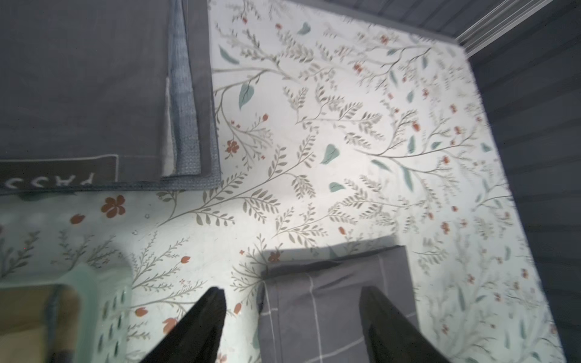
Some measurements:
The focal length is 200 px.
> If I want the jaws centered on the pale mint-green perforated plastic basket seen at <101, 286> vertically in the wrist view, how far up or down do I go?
Up: 0.6 cm
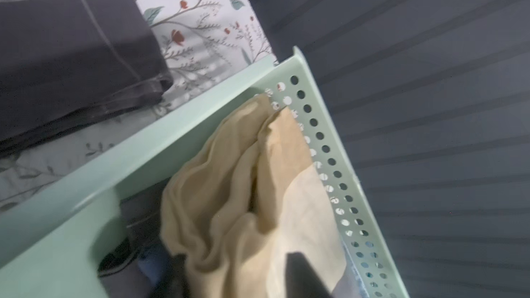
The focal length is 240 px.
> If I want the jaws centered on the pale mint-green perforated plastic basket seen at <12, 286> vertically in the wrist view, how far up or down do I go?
Down: 2.7 cm
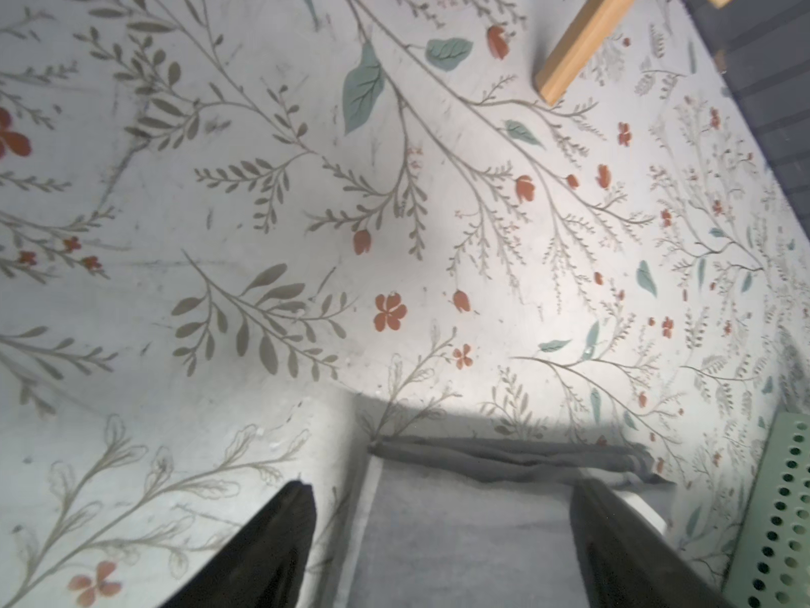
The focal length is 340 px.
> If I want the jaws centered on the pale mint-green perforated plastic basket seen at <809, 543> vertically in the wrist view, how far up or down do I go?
Down: 22.1 cm
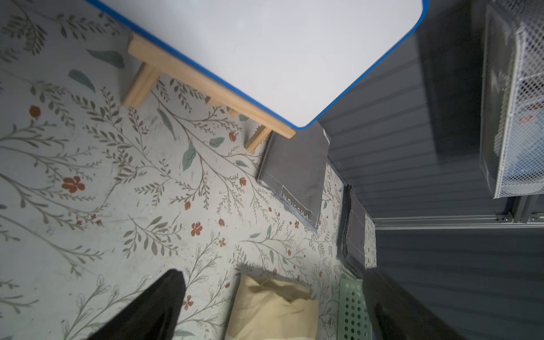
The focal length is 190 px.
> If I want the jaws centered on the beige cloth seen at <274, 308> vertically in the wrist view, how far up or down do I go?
Down: 21.5 cm
